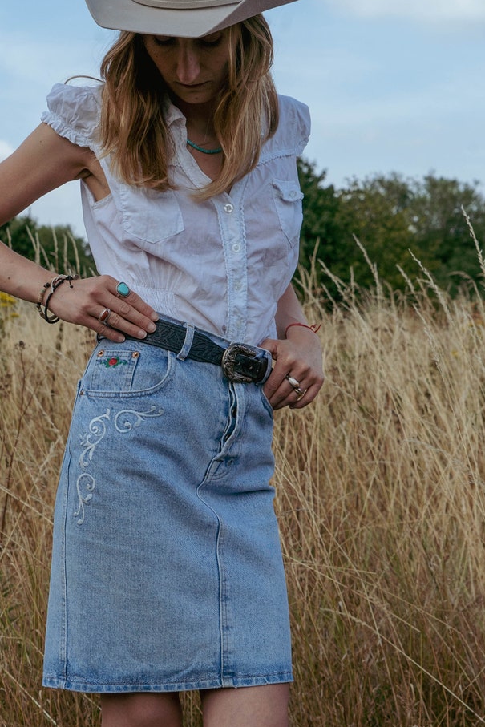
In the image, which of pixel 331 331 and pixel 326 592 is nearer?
pixel 326 592

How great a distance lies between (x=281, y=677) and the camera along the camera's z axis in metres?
1.70

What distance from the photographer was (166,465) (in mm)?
1670

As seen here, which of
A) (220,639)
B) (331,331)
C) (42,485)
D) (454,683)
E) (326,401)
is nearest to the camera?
(220,639)

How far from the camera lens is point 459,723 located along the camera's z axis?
2.52 metres

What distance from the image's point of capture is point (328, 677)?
2551 mm

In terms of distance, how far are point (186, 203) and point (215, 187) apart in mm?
72

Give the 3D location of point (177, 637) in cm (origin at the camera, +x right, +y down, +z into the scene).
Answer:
(-12, 49, 167)

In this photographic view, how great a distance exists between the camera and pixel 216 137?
6.24 ft

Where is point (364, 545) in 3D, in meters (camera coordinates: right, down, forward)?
(0.41, 0.61, 3.09)

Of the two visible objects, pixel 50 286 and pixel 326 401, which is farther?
pixel 326 401

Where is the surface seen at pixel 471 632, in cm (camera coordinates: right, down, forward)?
(63, 74, 257)

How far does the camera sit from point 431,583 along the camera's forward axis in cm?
278

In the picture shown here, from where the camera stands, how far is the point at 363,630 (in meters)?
2.70

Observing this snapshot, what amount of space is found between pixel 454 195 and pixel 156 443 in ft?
141

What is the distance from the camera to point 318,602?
2.69 m

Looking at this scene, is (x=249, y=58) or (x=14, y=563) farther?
(x=14, y=563)

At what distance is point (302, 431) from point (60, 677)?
198cm

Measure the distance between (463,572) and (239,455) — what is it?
1409 mm

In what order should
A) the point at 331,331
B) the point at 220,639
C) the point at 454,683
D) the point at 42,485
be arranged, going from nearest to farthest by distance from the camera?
the point at 220,639 → the point at 454,683 → the point at 42,485 → the point at 331,331

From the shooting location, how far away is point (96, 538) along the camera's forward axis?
166cm

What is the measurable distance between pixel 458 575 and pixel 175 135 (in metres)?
1.75

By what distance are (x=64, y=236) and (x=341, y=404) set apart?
5.70 ft
